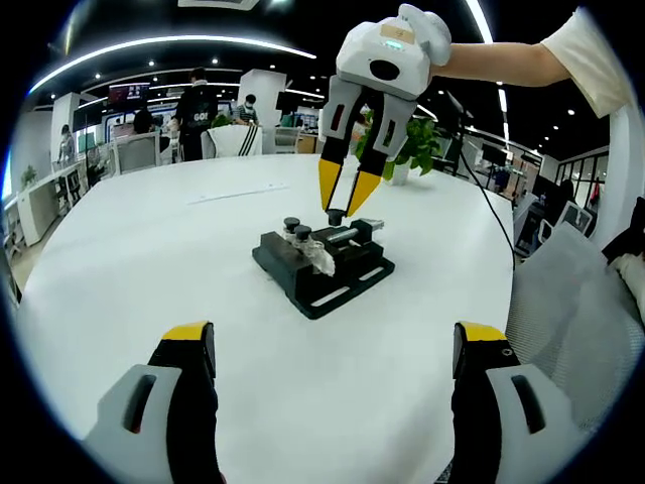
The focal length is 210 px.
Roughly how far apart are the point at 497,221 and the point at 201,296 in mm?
910

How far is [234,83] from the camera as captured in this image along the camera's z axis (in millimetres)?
4201

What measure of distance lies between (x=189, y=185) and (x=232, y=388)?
580 mm

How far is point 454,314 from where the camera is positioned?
8.56 inches

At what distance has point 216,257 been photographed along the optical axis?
0.844 ft

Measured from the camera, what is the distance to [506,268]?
12.93 inches

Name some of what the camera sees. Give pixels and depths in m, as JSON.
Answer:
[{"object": "vise", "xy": [323, 287], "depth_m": 0.229}, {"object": "stoppered vials", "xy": [299, 230], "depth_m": 0.226}]

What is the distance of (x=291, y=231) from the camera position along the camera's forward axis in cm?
23.8

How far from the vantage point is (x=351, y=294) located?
0.23 metres

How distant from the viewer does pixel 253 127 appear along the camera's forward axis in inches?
41.44

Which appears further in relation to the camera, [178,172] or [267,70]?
[267,70]

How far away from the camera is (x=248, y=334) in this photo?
6.59 inches

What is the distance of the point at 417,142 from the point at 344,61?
66.7 cm

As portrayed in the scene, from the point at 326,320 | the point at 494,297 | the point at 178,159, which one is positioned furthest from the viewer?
the point at 178,159

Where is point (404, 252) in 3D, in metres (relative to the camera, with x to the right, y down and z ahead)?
(0.123, 0.030, 0.339)

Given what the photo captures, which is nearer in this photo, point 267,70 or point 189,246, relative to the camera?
point 189,246

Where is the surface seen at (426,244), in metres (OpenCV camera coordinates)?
(0.183, 0.019, 0.377)

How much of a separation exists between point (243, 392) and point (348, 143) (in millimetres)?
230
